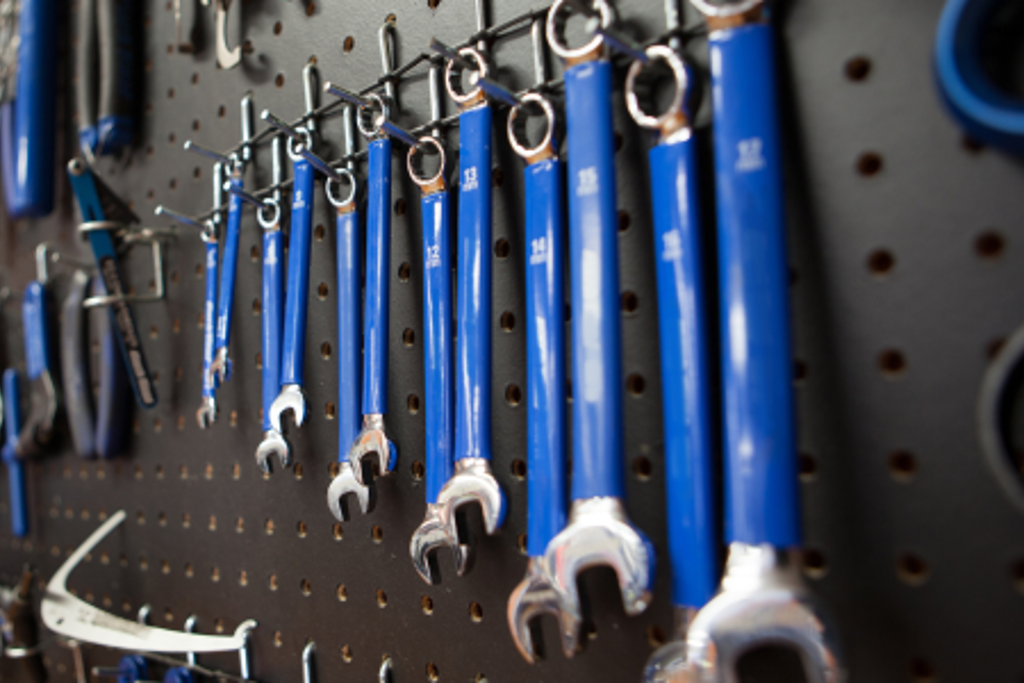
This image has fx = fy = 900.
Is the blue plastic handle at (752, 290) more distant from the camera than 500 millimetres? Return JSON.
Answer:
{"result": false}
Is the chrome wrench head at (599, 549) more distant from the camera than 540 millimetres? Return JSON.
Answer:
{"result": false}
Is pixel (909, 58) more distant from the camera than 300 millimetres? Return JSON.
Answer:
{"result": false}
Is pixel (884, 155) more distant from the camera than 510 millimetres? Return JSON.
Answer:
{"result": false}
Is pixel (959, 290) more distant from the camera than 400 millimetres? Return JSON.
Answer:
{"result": false}
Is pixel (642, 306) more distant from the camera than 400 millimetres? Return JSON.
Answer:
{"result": false}
